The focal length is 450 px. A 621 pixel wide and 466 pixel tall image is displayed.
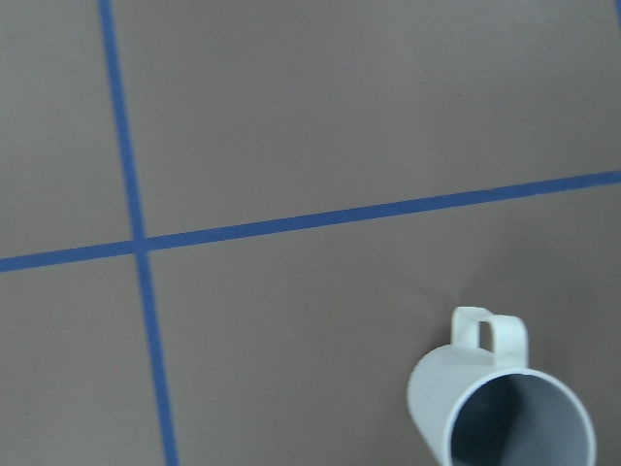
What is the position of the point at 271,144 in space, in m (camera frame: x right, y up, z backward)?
(-0.031, 0.071, -0.352)

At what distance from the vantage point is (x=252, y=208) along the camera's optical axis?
1.145 feet

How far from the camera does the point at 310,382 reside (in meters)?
0.342

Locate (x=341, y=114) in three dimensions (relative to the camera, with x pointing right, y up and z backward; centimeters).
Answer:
(2.4, 9.5, -35.4)

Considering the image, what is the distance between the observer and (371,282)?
346 millimetres

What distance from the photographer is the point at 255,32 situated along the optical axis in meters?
0.357

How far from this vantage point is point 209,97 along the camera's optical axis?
35.4cm

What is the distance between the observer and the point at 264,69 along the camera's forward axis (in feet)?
1.166

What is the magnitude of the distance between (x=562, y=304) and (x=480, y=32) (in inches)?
8.69

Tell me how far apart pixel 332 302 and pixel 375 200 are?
86mm

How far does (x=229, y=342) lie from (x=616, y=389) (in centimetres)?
29.6

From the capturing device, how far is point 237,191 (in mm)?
349

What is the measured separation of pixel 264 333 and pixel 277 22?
244mm

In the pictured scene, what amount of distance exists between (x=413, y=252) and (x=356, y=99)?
128mm

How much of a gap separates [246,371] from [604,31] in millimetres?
387

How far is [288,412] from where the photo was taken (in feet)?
1.119

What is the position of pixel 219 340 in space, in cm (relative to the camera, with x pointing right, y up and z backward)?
(-6.9, -8.0, -34.4)

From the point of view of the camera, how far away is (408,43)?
0.357 metres
